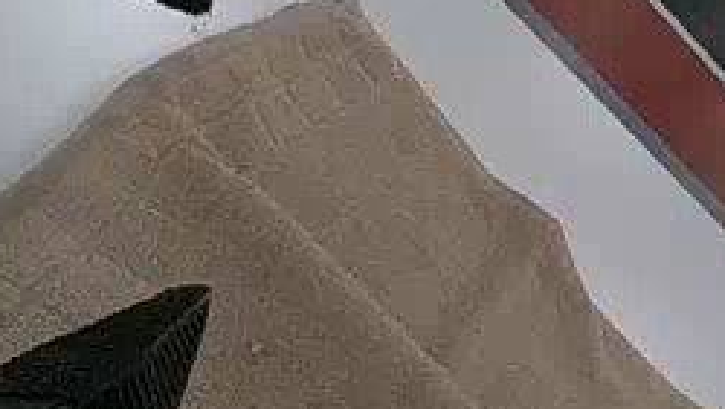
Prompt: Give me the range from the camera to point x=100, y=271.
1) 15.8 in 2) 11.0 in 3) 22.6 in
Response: 2)

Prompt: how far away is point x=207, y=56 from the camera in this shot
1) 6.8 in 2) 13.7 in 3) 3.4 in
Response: 2)

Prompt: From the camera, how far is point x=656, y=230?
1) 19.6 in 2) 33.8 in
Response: 1)

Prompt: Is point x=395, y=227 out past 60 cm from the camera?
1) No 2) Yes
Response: 1)

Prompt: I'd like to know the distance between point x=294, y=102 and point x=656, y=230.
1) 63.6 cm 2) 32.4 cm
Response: 2)

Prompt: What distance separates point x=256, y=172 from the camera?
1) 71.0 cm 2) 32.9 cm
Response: 2)

